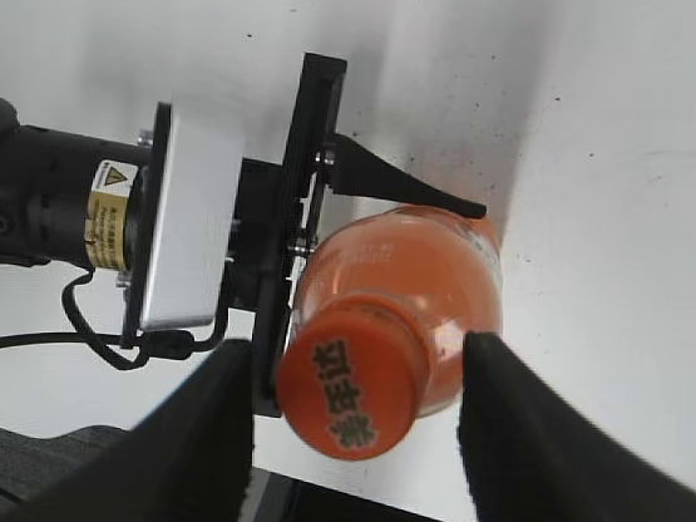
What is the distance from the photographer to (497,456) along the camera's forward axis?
95 mm

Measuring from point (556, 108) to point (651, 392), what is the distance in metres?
0.16

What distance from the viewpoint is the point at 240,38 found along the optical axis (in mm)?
363

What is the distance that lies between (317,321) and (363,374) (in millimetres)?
13

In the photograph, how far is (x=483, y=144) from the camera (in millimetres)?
335

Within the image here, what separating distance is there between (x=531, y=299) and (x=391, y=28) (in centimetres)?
16.9

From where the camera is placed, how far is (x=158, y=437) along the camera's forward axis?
8.4 cm

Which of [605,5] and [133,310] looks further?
[605,5]

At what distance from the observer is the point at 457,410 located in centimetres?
35.7

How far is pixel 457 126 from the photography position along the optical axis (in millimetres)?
338

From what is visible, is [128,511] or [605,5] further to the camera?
[605,5]

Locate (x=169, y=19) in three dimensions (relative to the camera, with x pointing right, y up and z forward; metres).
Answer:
(-0.106, 0.145, 0.371)

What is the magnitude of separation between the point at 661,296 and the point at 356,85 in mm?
201

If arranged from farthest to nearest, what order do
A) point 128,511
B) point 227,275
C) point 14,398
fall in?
point 14,398
point 227,275
point 128,511

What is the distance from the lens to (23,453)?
1.39 meters

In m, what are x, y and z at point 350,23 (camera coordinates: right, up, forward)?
(0.001, 0.134, 0.345)

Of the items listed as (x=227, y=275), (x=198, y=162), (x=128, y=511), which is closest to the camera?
(x=128, y=511)

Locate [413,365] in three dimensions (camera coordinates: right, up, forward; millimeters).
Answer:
(12, -20, 117)

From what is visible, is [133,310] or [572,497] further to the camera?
[133,310]

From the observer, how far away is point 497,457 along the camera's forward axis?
0.10m

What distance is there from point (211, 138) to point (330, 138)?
82mm

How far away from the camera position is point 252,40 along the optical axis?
0.36m

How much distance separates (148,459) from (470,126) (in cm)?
29.1
